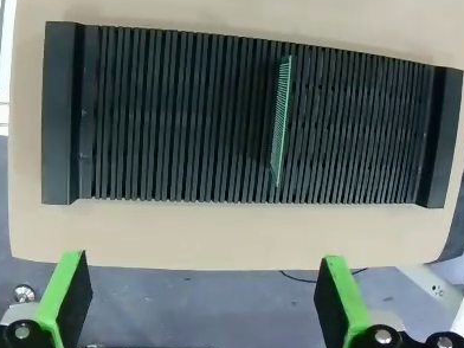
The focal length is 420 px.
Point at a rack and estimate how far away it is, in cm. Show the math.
Location: (174, 116)
Endpoints: (249, 203), (253, 38)
Apparent size = √((253 - 249)² + (203 - 38)²) = 165 px
True size ≈ 17.8 cm
Depth = focal length × true size / apparent size = 420 × 17.8 / 165 = 45.3 cm
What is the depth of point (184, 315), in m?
1.50
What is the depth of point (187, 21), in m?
0.43
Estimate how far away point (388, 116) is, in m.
0.47
